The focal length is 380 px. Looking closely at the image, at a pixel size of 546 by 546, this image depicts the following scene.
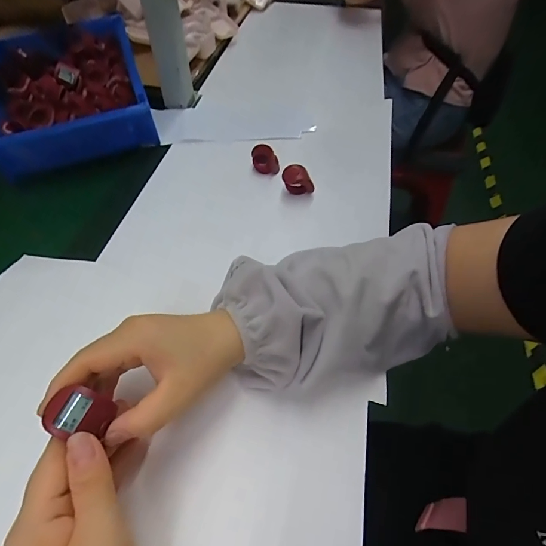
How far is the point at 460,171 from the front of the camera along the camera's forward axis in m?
1.076

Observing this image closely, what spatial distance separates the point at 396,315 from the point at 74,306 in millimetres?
689

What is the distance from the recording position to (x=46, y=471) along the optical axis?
0.683 ft

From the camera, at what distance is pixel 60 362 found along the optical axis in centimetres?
77.8

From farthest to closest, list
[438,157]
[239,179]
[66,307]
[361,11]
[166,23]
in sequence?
[438,157] > [361,11] > [66,307] > [239,179] > [166,23]

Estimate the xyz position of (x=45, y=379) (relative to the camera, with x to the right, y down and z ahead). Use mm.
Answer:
(-464, 217, 760)

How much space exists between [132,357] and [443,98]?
89.6 centimetres

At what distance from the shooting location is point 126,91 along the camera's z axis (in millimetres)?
562

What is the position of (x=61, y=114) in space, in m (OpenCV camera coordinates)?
(-0.292, -0.218, 0.525)

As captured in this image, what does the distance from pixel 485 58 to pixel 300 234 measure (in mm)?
583

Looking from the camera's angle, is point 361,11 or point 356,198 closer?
point 356,198

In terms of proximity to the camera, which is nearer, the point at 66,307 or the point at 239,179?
the point at 239,179

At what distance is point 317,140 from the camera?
61.2 cm

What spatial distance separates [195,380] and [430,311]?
195 mm

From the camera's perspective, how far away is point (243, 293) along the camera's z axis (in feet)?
0.959

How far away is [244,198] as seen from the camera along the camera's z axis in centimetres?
67.6

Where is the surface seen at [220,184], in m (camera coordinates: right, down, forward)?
(-0.091, -0.153, 0.656)

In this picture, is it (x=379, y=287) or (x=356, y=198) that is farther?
(x=356, y=198)

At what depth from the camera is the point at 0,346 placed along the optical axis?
72.5 cm

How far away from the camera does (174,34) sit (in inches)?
21.68

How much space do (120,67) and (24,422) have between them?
0.682 metres

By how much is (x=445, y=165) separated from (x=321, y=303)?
3.046 ft

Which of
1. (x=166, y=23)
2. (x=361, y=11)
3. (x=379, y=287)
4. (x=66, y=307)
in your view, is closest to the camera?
(x=379, y=287)
